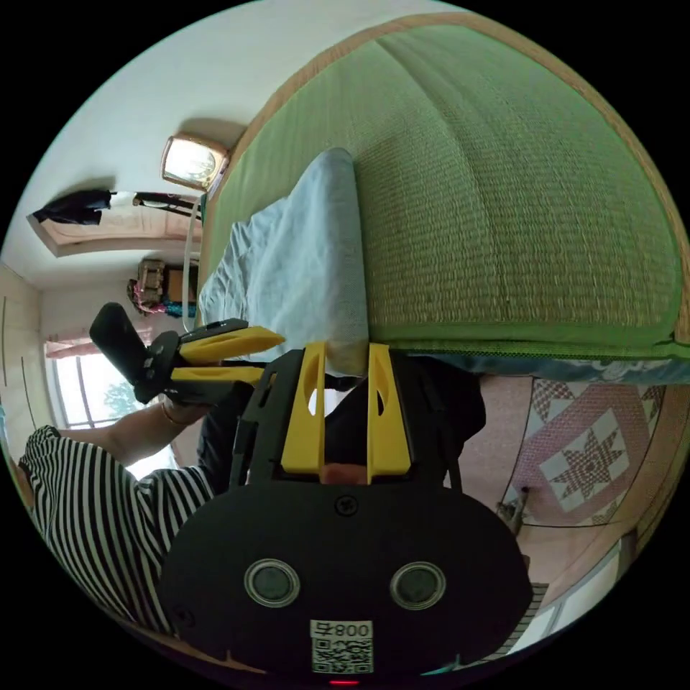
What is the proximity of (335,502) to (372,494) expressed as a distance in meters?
0.01

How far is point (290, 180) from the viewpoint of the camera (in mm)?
337

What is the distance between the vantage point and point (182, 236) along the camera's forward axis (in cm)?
175.1

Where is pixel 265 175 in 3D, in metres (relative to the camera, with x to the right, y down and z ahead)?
(-0.238, -0.496, 0.418)

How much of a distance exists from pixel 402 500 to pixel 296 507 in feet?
0.09

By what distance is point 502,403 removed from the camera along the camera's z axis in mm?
706

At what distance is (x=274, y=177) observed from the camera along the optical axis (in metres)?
0.39

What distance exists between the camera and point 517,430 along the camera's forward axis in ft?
2.15

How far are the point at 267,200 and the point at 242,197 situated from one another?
0.880ft

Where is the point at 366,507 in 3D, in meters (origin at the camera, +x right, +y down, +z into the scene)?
(0.004, 0.041, 0.045)

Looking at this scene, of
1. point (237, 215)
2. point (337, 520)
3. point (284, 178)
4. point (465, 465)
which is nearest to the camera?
point (337, 520)

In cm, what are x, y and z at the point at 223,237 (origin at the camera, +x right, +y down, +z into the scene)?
(-52.1, -46.8, 66.7)

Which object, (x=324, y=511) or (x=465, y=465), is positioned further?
(x=465, y=465)

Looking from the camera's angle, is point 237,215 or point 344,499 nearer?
point 344,499

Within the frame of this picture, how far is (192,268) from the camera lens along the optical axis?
2.39 metres

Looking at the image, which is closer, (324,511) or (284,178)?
(324,511)

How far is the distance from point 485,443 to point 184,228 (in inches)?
125.57

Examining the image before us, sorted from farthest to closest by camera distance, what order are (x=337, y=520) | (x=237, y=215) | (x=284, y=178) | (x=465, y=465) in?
(x=465, y=465) > (x=237, y=215) > (x=284, y=178) > (x=337, y=520)

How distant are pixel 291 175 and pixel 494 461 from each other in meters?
1.25

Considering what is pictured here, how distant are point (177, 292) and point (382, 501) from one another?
3.46 metres

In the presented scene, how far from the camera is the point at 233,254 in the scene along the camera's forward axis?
51.3cm

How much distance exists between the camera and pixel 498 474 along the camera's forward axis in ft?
2.29

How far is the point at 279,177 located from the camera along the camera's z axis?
0.37 m
